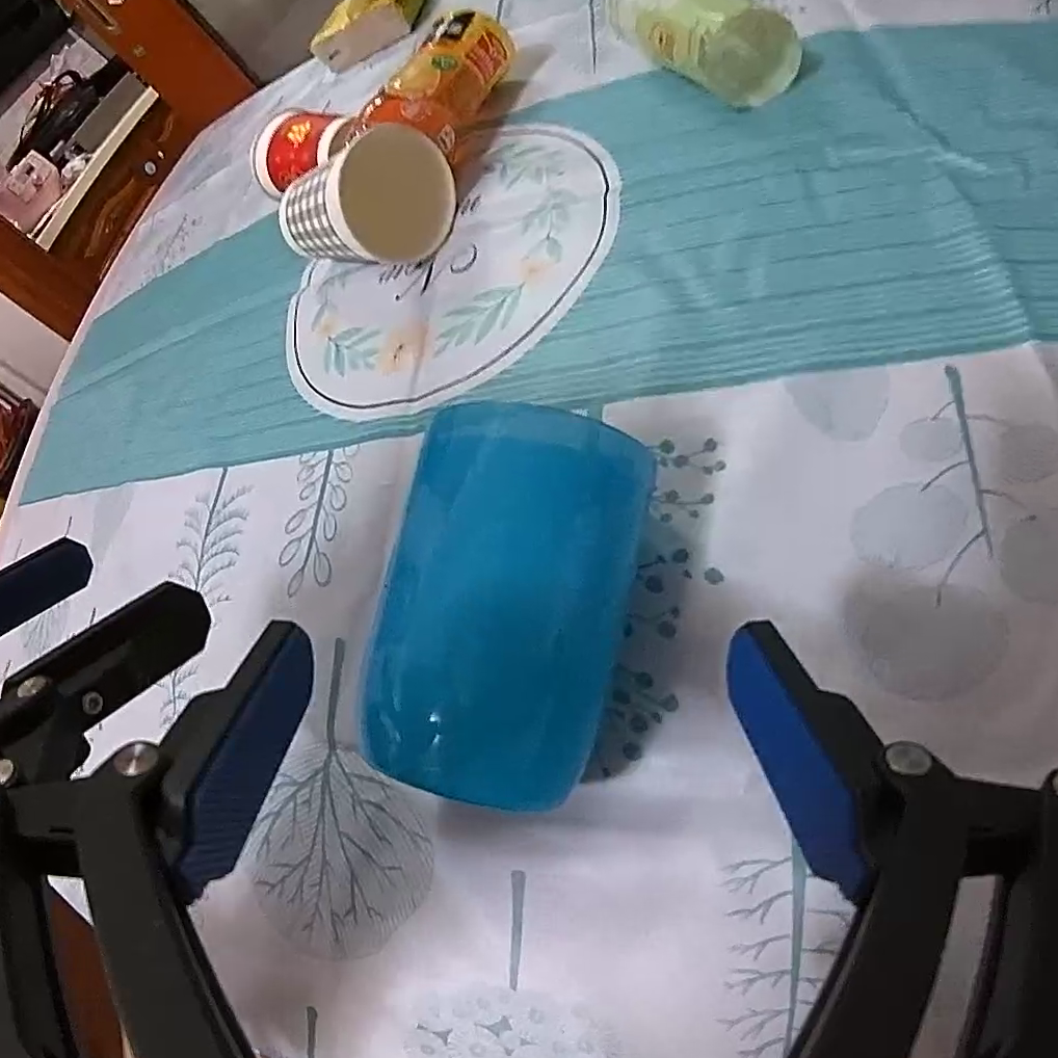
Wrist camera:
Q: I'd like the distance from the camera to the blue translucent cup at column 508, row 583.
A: Maybe 0.145 meters.
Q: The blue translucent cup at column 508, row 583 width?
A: 0.061 meters
